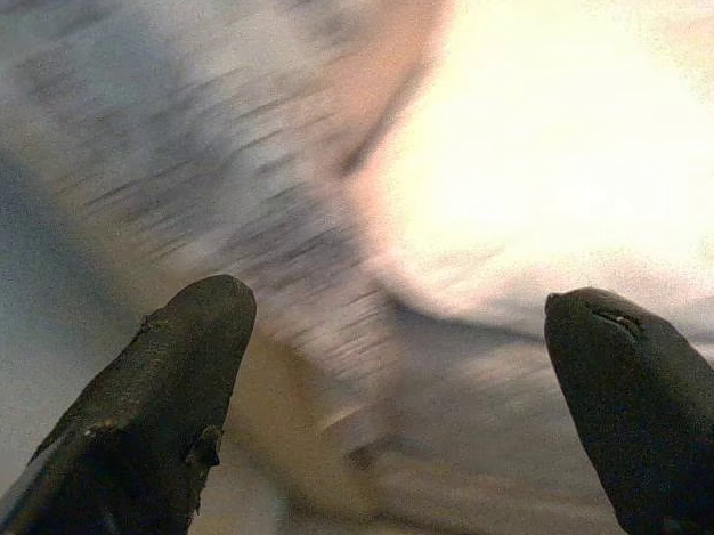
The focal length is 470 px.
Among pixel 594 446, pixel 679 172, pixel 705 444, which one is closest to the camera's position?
pixel 705 444

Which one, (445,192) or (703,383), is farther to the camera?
(445,192)

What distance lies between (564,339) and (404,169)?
0.342m

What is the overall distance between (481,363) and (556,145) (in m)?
0.202

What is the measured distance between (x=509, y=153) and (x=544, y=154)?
0.097 feet

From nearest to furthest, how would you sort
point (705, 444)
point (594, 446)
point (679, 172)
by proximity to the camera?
1. point (705, 444)
2. point (594, 446)
3. point (679, 172)

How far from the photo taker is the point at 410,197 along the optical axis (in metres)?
0.401

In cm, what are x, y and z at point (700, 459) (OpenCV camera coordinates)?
(4.5, 2.5, 6.0)

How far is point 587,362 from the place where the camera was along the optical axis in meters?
0.083

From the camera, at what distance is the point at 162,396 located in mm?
64

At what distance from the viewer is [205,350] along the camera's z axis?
7.6cm

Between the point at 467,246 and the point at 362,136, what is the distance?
0.524 ft

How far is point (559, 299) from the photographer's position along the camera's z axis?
103 mm

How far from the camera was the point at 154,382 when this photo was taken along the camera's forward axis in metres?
0.064

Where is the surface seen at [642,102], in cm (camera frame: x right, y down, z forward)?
(26.1, -15.1, 41.6)

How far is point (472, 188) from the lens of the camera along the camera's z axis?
394 mm

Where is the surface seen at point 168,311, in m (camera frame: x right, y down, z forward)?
(-0.034, 0.008, 0.083)

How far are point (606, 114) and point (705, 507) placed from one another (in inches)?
16.94

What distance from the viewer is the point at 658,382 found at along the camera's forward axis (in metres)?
0.066

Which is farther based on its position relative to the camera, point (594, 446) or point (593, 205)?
point (593, 205)

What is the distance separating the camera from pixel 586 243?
356 mm
